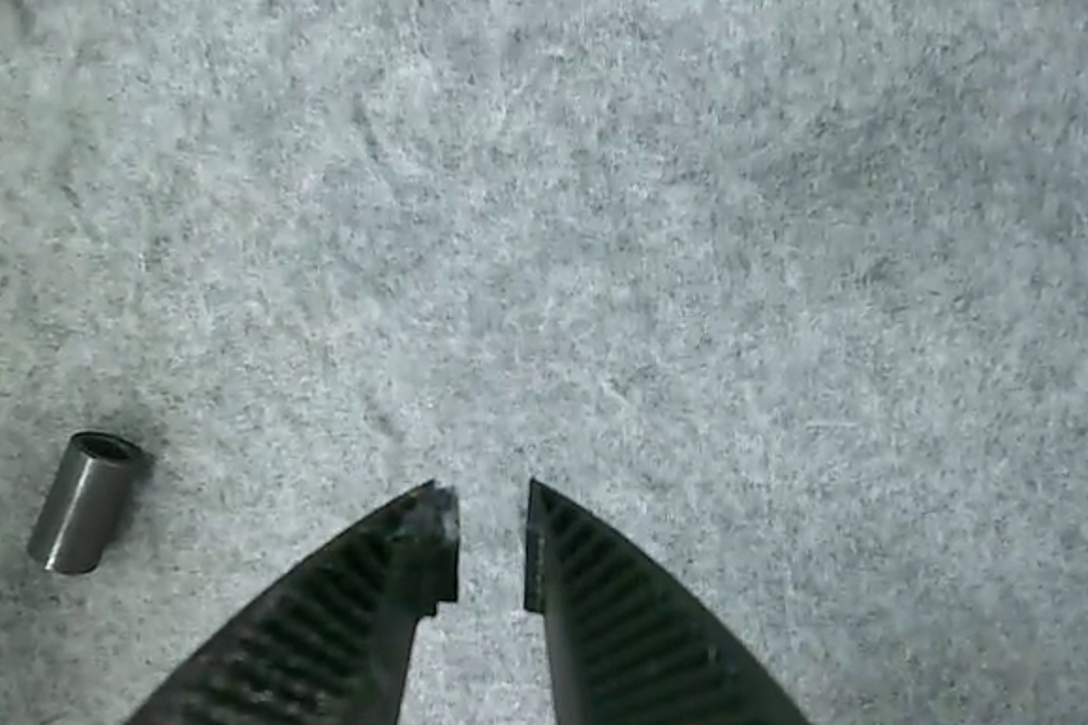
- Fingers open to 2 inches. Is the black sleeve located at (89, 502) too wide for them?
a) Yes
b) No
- b
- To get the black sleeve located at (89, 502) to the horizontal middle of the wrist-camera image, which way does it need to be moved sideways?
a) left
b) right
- b
